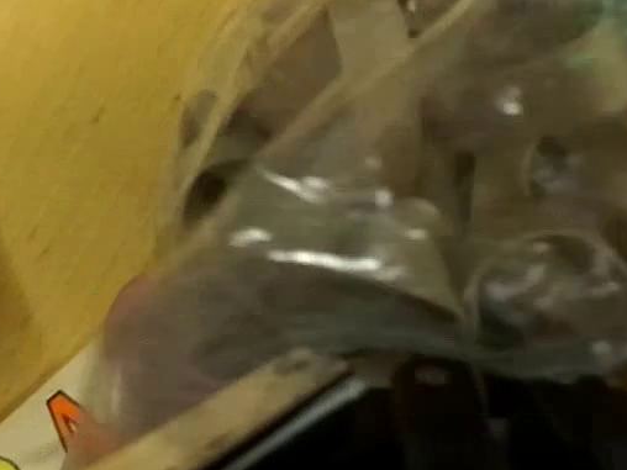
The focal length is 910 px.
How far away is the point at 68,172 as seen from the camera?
13.00 inches

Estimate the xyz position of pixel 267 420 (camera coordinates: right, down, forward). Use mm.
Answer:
(-6, 24, 115)

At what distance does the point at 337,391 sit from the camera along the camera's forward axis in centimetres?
12.1

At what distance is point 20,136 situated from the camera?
1.066 ft

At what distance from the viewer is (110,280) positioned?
348 millimetres

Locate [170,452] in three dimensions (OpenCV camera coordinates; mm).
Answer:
(-18, 27, 110)

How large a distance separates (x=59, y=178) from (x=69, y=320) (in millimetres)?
60

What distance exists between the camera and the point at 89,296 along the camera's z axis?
35.1 centimetres

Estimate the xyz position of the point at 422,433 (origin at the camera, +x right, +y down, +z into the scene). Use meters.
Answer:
(0.013, 0.024, 0.108)

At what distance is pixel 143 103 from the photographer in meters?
0.319

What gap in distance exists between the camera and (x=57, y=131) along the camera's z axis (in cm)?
32.4

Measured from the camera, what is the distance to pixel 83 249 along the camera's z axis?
0.343m

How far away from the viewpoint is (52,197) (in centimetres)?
33.5
